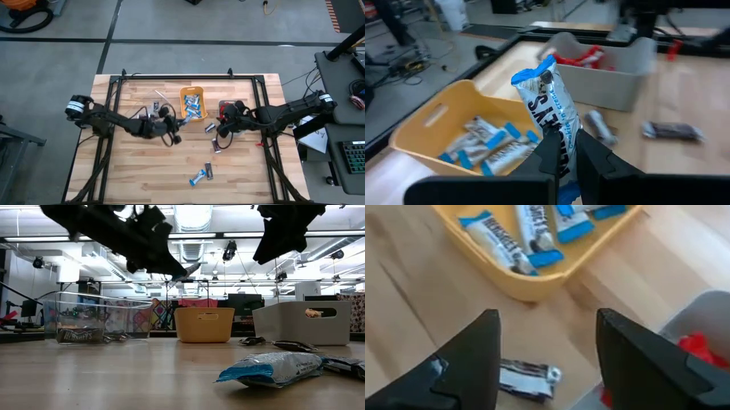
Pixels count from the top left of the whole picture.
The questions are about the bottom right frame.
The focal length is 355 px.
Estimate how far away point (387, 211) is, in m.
0.345
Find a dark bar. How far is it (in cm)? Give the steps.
Position in the image: (527, 379)
Endpoints: (526, 398), (531, 363)
Size in pixels = sqrt((531 - 526)^2 + (398 - 363)^2) = 35 px
Real size: about 2.6 cm
Depth = focal length * real size / size in pixels = 355 * 2.6 / 35 = 26.4 cm
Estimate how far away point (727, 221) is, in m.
0.345
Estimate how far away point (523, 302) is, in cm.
30.4
